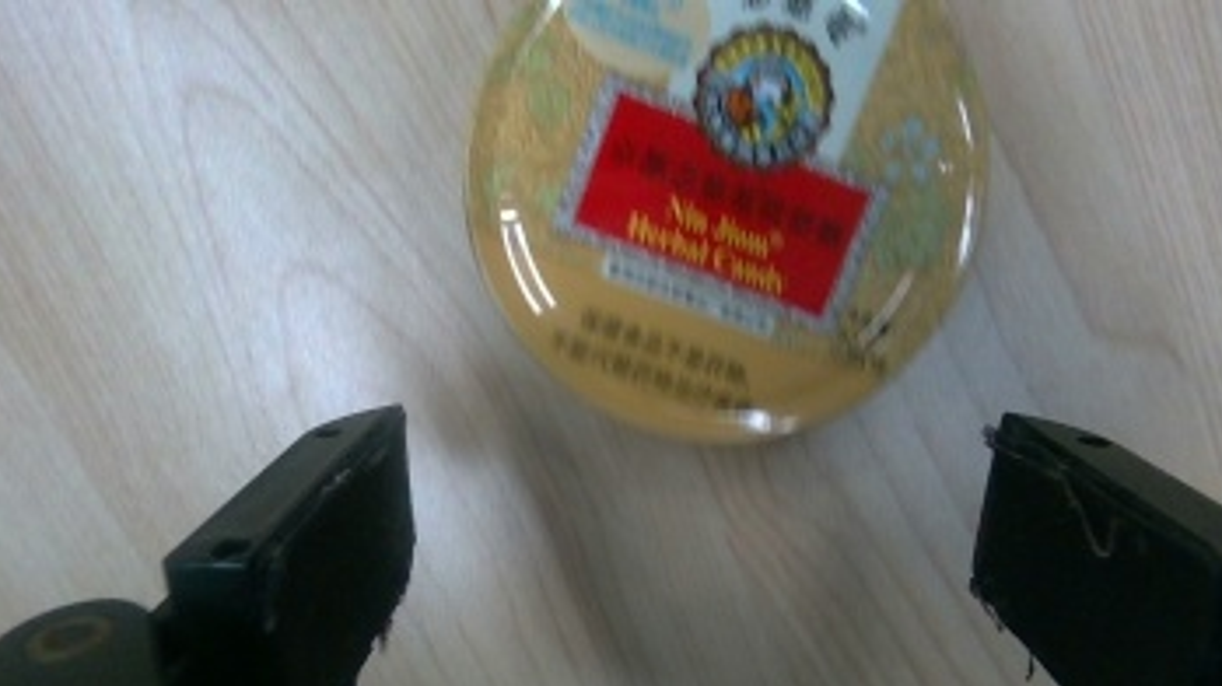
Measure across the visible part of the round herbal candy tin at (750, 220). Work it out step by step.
Real span ≈ 6.8 cm
Edges: (470, 220), (975, 220)
Span in the image = 975 - 470 = 505 px
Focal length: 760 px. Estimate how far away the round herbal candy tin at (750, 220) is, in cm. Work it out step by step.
Distance = focal length × real span / span in the image = 760 × 6.8 / 505 = 10.2 cm
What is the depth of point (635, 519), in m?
0.134
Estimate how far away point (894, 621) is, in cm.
14.2
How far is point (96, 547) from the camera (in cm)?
12.7
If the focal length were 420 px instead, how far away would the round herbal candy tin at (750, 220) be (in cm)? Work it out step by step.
Distance = focal length × real span / span in the image = 420 × 6.8 / 505 = 5.7 cm
